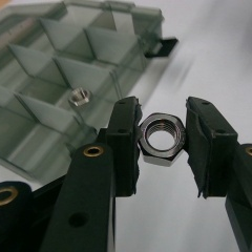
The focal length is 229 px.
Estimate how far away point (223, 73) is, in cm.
22.8
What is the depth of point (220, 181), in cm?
8.1
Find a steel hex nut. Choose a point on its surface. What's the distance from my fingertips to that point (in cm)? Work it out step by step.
Where the fingertips would meet: at (167, 130), depth ≈ 11.2 cm
Steel hex nut: at (155, 155), depth ≈ 9.1 cm
Ahead = object depth - fingertip depth = 9.1 - 11.2 = -2.1 cm
Right of the fingertips ≈ -0.6 cm
Down from the fingertips ≈ 1.0 cm
Straight-line distance = sqrt(ahead^2 + right^2 + down^2) = sqrt((-2.1)^2 + (-0.6)^2 + 1.0^2) = 2.4 cm
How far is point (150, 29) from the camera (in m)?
0.216
